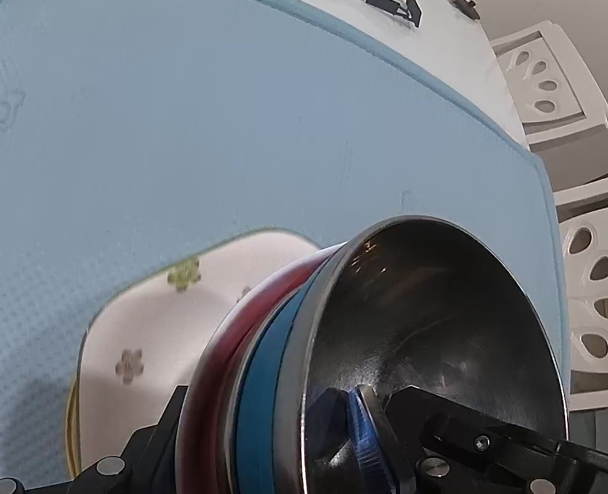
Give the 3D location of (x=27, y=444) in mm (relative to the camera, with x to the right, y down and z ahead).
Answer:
(-135, 93, 127)

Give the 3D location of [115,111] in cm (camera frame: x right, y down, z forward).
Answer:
(-12.0, -9.3, 21.2)

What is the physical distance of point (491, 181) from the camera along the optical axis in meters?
0.382

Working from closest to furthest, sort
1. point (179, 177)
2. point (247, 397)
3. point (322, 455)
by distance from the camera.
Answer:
point (247, 397) → point (322, 455) → point (179, 177)

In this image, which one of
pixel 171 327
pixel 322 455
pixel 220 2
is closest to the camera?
pixel 322 455

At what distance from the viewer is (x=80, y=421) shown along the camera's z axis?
4.46 inches

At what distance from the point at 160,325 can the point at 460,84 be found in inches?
19.68

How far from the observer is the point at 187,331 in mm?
145

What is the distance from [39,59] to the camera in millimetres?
196

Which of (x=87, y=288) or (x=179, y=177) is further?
(x=179, y=177)

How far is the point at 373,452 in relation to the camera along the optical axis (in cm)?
8.7

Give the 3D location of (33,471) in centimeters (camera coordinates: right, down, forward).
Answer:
(-13.2, 10.6, 12.3)

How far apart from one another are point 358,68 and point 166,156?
0.219 metres

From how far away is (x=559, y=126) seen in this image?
564mm

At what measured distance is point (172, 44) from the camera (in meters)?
0.250

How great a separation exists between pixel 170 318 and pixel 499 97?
612 millimetres

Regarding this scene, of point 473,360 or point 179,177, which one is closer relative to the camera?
point 473,360

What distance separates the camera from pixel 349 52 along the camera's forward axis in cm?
34.3

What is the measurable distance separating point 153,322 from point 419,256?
0.360 ft

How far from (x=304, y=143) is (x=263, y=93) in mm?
52

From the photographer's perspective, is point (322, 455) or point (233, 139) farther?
point (233, 139)

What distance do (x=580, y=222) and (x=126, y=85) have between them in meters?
0.611

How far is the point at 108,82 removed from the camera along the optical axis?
21.6cm
